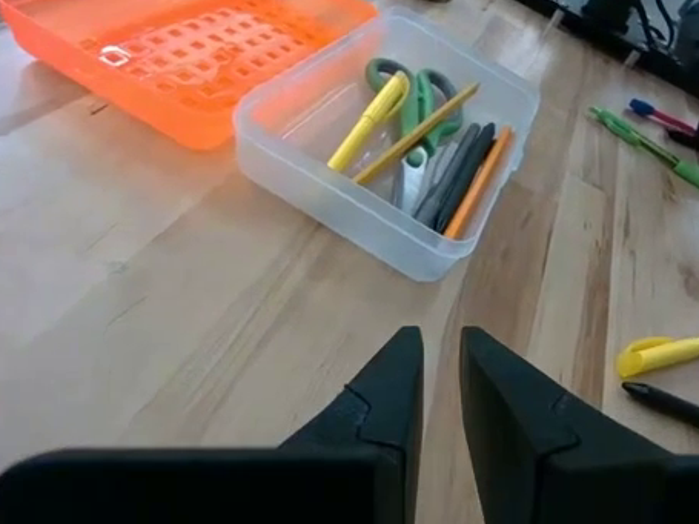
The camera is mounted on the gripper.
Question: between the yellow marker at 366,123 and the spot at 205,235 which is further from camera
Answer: The yellow marker at 366,123.

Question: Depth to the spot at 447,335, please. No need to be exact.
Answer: 0.24 m.

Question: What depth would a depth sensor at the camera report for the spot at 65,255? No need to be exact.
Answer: 0.21 m.

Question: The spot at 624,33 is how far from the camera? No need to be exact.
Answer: 0.59 m.

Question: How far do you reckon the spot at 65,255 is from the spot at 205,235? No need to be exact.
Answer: 0.06 m.

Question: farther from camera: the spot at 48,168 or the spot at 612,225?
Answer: The spot at 612,225.

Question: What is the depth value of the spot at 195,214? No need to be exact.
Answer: 0.24 m.

